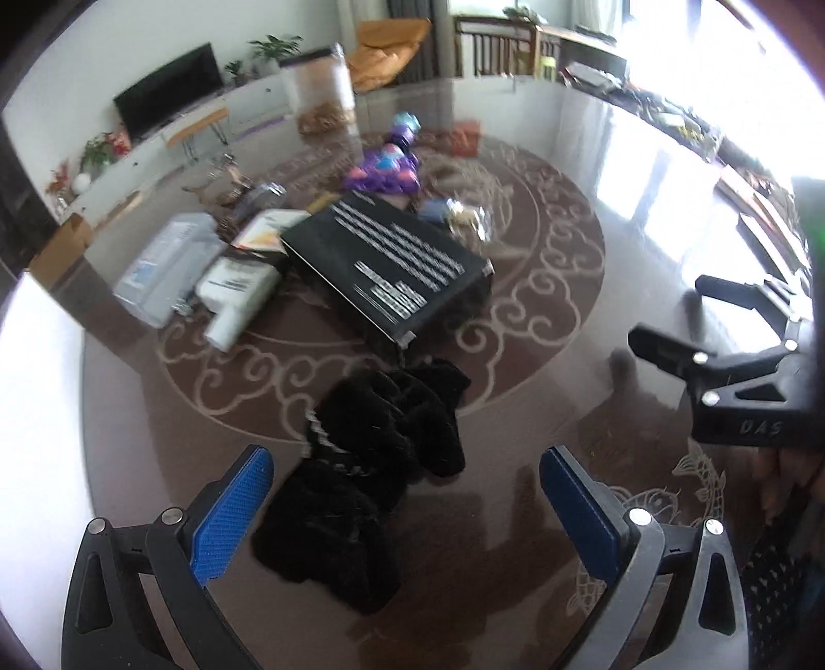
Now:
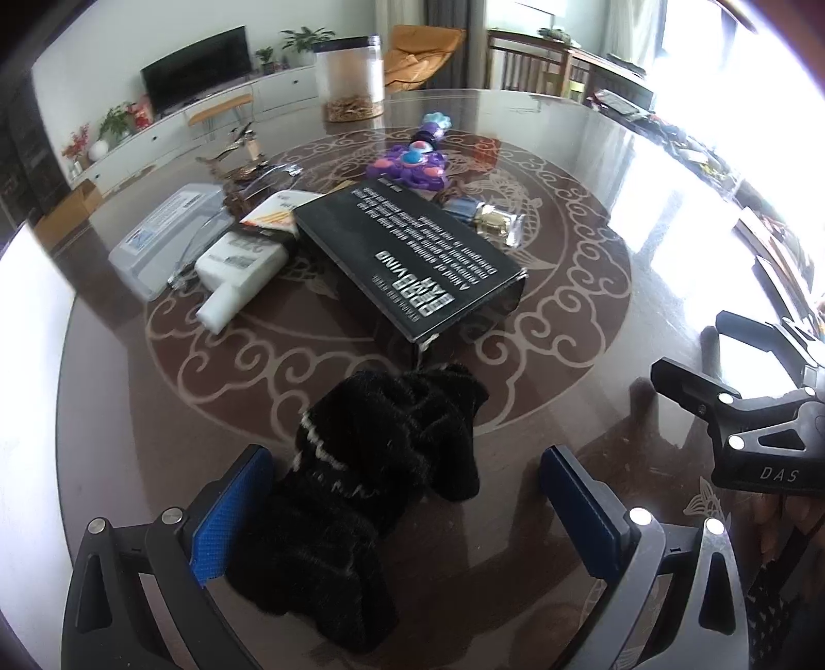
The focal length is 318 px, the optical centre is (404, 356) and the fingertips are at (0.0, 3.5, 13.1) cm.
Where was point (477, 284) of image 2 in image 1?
[448, 284]
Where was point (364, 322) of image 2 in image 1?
[355, 327]
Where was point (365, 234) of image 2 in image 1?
[345, 248]
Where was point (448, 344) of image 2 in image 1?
[431, 337]
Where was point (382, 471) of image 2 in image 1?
[371, 450]
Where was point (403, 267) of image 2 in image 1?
[380, 275]
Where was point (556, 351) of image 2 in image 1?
[532, 332]
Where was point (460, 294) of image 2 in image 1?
[433, 295]
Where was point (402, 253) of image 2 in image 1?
[378, 262]
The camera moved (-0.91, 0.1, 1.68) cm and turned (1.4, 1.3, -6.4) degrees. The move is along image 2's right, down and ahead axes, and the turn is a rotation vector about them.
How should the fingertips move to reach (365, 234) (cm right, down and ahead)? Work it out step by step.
Same point in image 1: (345, 248)
Lens distortion: small
Without the rotation = (345, 248) rotated by (-1.4, -1.3, 6.4) degrees = (350, 250)
Disparity in y = 250 − 234 = 16 px
Pixels from centre = 250 − 356 = -106 px
Depth = (focal length × move down − pixels from centre × move ahead) / disparity = (318 × 0.1 − (-106) × 1.68) / 16 = (31.8 − (-178.08)) / 16 = 209.88 / 16 = 13.1 cm
Right of the camera ≈ -1.7 cm
Down from the camera ≈ -5.3 cm
From the fingertips = (right, down, depth) − fingertips = (-1.7, -5.3, 13.1) − (0.0, 3.5, 13.1) = (-1.7, -8.8, 0.0) cm
Between the fingers? no
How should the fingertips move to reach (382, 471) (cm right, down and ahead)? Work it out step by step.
Same point in image 1: (371, 450)
Lens distortion: small
Without the rotation = (371, 450) rotated by (-1.4, -1.3, 6.4) degrees = (353, 454)
Disparity in x = 353 − 382 = -29 px
Pixels from centre = 353 − 404 = -51 px
Depth = (focal length × move right − pixels from centre × move ahead) / disparity = (318 × (-0.91) − (-51) × 1.68) / (-29) = (-289.38 − (-85.68)) / (-29) = -203.7 / (-29) = 7.0 cm
Right of the camera = (x − centre x) × depth / focal length = (382 − 404) × 7.0 / 318 = -0.5 cm
Down from the camera = (y − centre y) × depth / focal length = (471 − 356) × 7.0 / 318 = 2.5 cm
From the fingertips = (right, down, depth) − fingertips = (-0.5, 2.5, 7.0) − (0.0, 3.5, 13.1) = (-0.5, -1.0, -6.1) cm
Between the fingers? no
